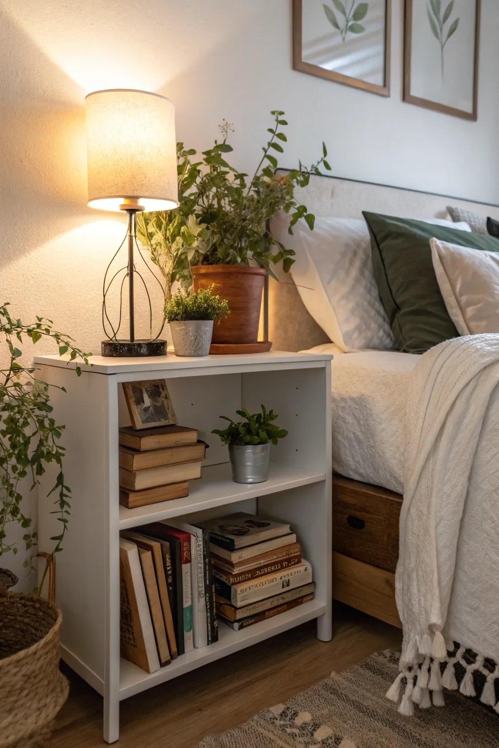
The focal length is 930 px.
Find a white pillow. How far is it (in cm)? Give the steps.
Location: (339, 279)
Edge pixels: (302, 219), (377, 349)
Span in the image = sqrt((377 - 302)**2 + (349 - 219)**2) = 150 px
True span ~ 33.1 cm
Distance from the camera = focal length * true span / span in the image = 930 * 33.1 / 150 = 205.2 cm
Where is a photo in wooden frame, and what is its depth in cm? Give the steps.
Location: (149, 404)
Edge pixels: (127, 382), (170, 425)
Span in the image = sqrt((170 - 127)**2 + (425 - 382)**2) = 61 px
True span ~ 10.9 cm
Distance from the camera = focal length * true span / span in the image = 930 * 10.9 / 61 = 166.2 cm
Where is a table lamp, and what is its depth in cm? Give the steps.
Location: (130, 188)
Edge pixels: (128, 89), (130, 354)
Span in the image = sqrt((130 - 128)**2 + (354 - 89)**2) = 265 px
True span ~ 46.7 cm
Distance from the camera = focal length * true span / span in the image = 930 * 46.7 / 265 = 163.9 cm
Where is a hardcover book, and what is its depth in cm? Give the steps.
Location: (135, 612)
Edge pixels: (124, 540), (146, 672)
Span in the image = sqrt((146 - 124)**2 + (672 - 540)**2) = 134 px
True span ~ 22.5 cm
Distance from the camera = focal length * true span / span in the image = 930 * 22.5 / 134 = 156.2 cm
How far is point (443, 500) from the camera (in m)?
1.556
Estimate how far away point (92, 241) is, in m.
1.813
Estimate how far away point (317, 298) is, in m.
2.058
